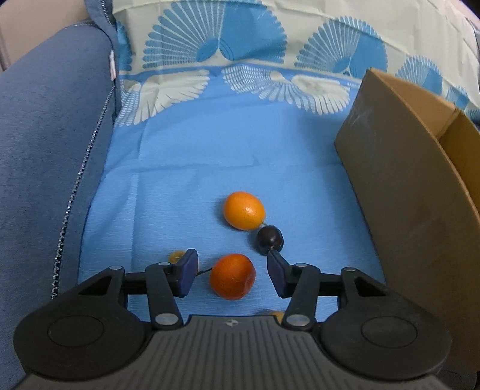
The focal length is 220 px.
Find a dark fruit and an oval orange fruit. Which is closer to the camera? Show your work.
Dark fruit: pixel (269, 237), depth ≈ 19.9 cm
Oval orange fruit: pixel (232, 277), depth ≈ 15.7 cm
Comparison: 15.7 < 19.9
Answer: oval orange fruit
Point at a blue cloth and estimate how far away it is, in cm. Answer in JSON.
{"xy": [62, 73], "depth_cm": 16.8}
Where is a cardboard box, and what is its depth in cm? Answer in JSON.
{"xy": [409, 149], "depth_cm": 16.4}
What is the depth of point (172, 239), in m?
0.21
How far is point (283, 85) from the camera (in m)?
0.38
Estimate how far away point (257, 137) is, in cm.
29.3
